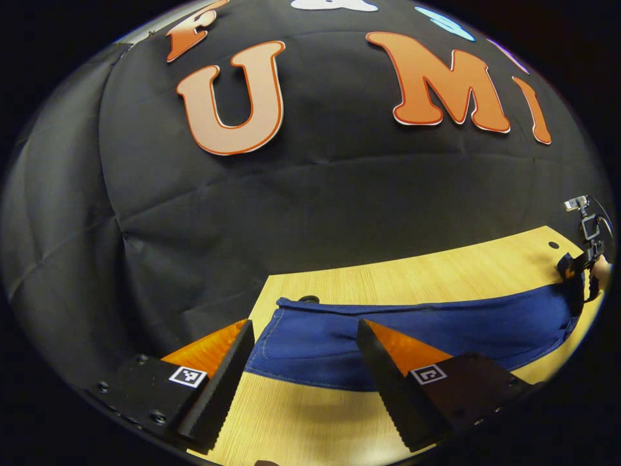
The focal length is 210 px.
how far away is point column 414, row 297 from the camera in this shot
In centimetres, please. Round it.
41 centimetres

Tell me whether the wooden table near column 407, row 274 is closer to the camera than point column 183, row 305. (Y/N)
Y

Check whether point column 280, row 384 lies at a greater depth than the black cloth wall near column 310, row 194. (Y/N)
N

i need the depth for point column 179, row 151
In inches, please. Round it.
16 inches

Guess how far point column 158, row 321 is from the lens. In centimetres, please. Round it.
52 centimetres

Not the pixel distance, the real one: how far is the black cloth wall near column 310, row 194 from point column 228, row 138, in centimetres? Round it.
24 centimetres

